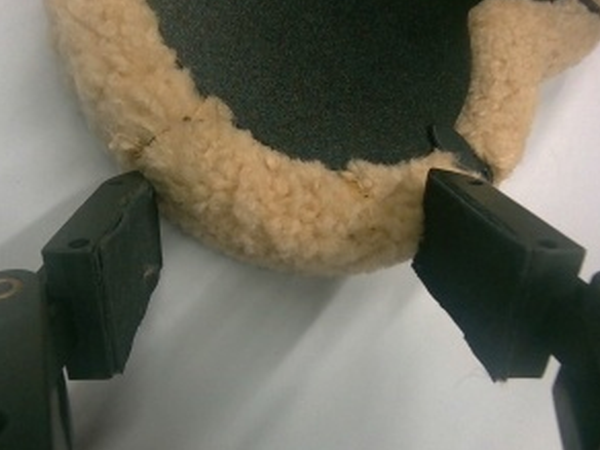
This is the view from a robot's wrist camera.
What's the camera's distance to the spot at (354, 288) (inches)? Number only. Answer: 4.9
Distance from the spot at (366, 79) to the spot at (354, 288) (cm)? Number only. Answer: 5.5
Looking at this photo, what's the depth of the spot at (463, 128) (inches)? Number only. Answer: 4.4
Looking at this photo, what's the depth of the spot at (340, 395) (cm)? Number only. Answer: 11.5
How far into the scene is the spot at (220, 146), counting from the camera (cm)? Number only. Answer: 8.6
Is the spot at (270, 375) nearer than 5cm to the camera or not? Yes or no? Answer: No.
